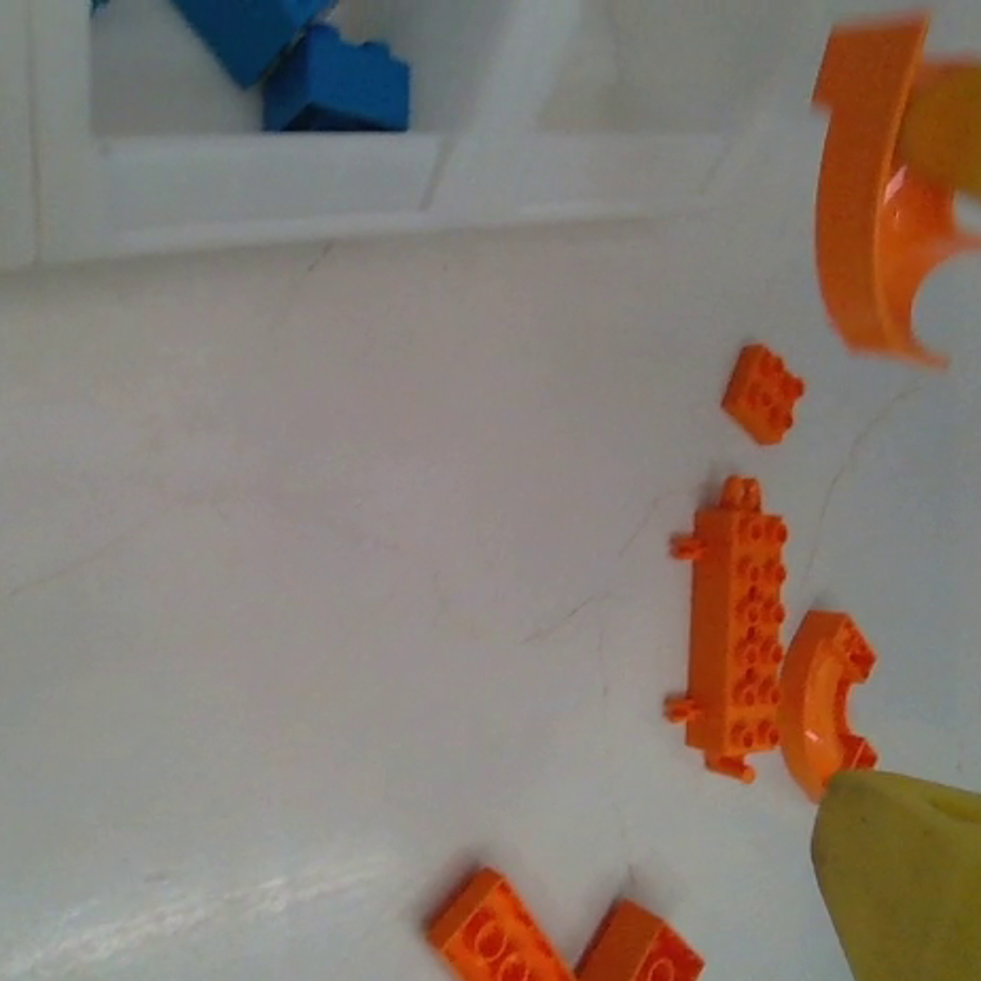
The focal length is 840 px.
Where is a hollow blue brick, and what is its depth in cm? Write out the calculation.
Location: (331, 85)
Opposite edges: (270, 78), (409, 78)
Apparent size = 409 - 270 = 139 px
Physical size ~ 3.9 cm
Distance from the camera = focal length * physical size / apparent size = 840 * 3.9 / 139 = 23.6 cm
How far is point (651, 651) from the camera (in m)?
0.326
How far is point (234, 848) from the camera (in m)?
0.239
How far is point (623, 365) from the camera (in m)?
0.319
